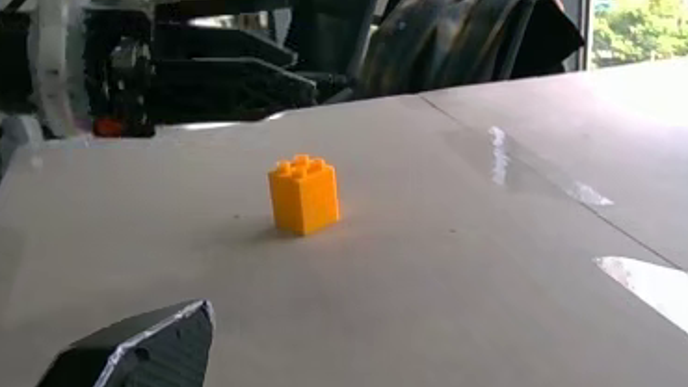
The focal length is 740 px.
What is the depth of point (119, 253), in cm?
46.7
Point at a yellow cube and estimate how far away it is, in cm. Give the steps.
Location: (304, 192)
Edge pixels: (298, 155), (310, 234)
Size in the image = sqrt((310 - 298)^2 + (234 - 155)^2) = 80 px
Actual size: about 5.2 cm
Distance from the camera = focal length * actual size / size in the image = 740 * 5.2 / 80 = 48.1 cm
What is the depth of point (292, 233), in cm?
48.1
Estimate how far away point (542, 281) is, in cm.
40.7
